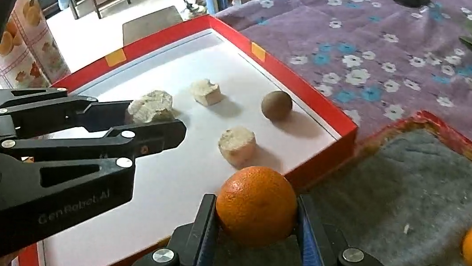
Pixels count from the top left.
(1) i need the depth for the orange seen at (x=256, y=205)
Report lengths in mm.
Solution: Depth: 100 millimetres.
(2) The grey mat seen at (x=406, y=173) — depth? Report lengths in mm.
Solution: The depth is 180 millimetres.
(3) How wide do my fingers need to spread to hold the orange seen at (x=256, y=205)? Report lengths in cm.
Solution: Roughly 3.2 centimetres.
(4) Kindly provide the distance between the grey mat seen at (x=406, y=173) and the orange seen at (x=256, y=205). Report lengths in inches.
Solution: Looks like 5.5 inches.
